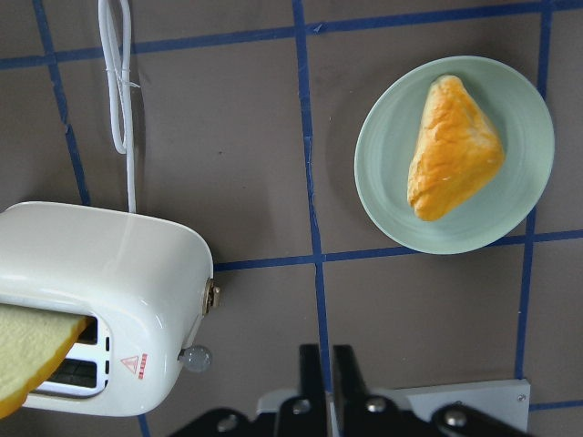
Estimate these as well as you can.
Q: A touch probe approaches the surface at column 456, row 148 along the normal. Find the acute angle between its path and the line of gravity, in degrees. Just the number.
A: 11
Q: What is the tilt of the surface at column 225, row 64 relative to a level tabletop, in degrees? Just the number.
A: 0
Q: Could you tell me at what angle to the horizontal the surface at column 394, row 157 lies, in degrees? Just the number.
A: 8
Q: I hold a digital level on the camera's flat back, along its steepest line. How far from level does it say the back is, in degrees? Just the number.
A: 19
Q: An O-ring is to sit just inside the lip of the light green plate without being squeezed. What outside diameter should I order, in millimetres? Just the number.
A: 180
